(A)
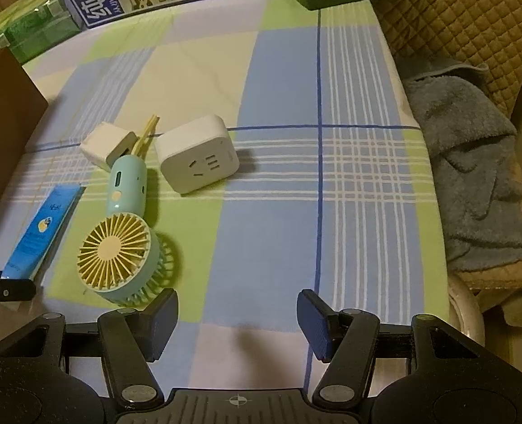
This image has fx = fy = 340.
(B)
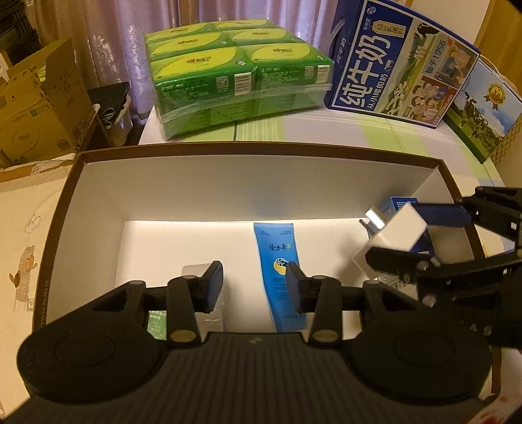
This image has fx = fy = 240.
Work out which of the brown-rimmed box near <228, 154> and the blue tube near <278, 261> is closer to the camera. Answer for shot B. brown-rimmed box
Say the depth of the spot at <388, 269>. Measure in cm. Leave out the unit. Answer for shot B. 13.5
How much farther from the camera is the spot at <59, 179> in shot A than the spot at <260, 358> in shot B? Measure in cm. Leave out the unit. 26.8
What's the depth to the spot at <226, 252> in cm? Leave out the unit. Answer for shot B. 25.1
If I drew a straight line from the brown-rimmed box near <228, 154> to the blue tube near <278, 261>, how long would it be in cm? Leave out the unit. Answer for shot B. 12.4
